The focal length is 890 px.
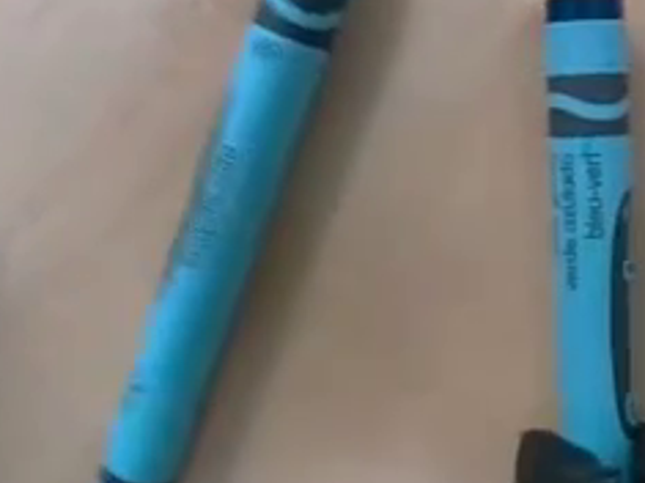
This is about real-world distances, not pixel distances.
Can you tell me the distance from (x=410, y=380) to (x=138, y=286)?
0.095 feet

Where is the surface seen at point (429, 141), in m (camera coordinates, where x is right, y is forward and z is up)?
(0.010, 0.086, 0.010)

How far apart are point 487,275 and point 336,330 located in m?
0.02

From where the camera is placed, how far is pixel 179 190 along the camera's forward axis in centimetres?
9.5

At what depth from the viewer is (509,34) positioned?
8.3 cm

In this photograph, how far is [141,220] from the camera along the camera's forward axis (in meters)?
0.10

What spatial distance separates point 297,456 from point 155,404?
15 mm

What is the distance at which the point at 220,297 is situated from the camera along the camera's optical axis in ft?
0.31

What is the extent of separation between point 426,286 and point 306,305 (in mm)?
12

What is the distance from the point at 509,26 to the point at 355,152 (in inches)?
0.74

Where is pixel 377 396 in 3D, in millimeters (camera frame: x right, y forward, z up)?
(6, 92, -16)

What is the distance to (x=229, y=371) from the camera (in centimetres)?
9.6

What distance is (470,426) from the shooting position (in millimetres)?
90

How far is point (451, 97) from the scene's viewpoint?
8.5cm

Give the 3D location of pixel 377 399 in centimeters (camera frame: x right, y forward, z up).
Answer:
(0.6, 9.2, -1.6)

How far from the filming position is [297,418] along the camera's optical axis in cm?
9.5

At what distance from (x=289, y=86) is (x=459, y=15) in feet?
0.06

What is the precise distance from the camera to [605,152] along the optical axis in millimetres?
82
